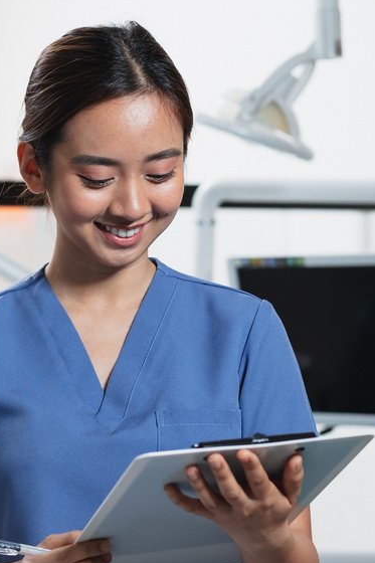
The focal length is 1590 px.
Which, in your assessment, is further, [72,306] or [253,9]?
[253,9]

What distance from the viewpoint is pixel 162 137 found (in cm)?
118

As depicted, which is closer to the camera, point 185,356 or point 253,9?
point 185,356

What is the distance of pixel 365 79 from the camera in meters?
3.97

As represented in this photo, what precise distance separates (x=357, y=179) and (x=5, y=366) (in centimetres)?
153

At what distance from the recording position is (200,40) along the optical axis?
4651mm

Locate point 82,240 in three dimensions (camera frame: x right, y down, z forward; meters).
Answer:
(-0.08, -0.03, 1.18)

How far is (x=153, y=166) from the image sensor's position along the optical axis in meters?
1.18

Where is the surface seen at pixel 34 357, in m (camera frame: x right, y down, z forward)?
(-0.12, 0.06, 1.21)

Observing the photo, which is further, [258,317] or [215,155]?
[215,155]

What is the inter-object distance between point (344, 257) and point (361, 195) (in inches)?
4.3

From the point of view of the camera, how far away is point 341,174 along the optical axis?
404cm

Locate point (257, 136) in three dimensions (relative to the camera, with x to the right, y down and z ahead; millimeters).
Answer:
(111, -230, 2541)

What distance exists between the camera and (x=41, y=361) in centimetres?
121

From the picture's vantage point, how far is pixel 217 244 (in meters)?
3.67

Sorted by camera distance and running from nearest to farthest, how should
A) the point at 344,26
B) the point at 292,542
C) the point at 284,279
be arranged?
1. the point at 292,542
2. the point at 284,279
3. the point at 344,26

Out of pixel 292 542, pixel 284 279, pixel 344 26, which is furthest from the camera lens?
pixel 344 26

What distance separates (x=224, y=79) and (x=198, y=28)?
221mm

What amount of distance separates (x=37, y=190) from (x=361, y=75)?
112 inches

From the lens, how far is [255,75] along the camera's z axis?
4.40 metres

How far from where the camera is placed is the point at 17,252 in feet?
10.5

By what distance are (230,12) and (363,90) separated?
67cm

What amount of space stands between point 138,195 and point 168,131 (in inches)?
2.4
